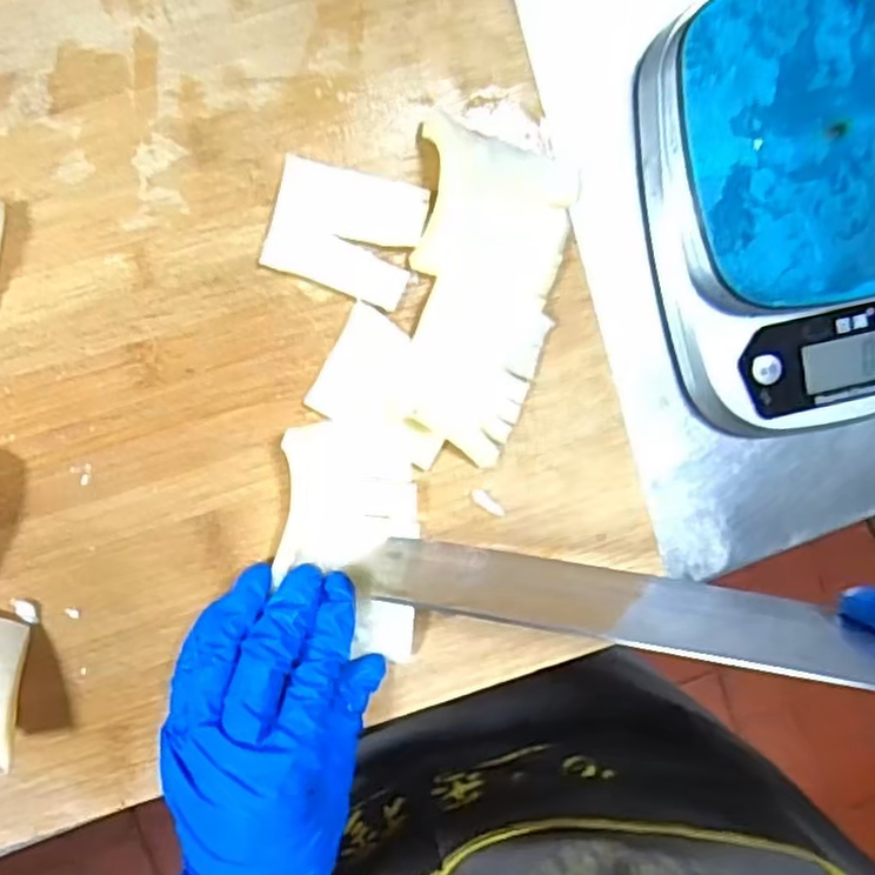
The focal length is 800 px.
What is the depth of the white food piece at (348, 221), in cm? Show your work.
Edge pixels: (263, 239), (412, 279)
Real span ~ 6.3 cm
Span in pixels = sqrt((412 - 263)**2 + (279 - 239)**2) = 154 px
Depth = focal length * real span / span in pixels = 800 * 6.3 / 154 = 32.7 cm
